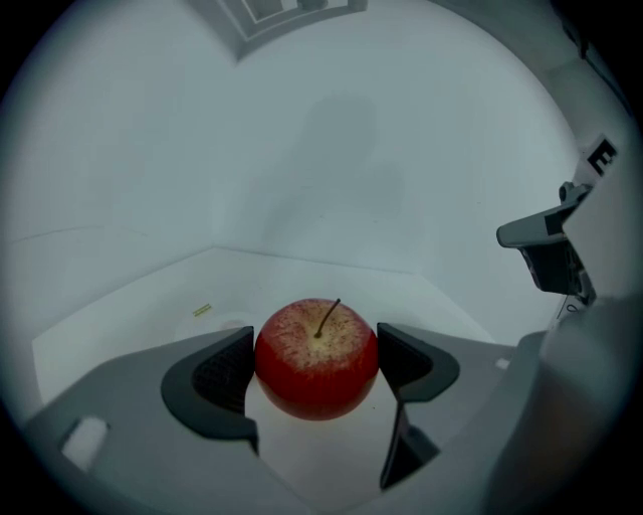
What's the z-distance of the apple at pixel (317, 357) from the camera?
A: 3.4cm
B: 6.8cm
B

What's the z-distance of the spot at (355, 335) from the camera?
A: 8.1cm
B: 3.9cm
A

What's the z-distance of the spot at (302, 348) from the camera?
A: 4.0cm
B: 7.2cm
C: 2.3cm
B

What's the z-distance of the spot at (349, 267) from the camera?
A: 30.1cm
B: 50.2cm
B

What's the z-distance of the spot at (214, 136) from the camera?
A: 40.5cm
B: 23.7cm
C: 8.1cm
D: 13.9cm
A

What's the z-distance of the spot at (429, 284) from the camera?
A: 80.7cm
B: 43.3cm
B

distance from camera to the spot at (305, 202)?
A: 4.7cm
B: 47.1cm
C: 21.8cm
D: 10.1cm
B

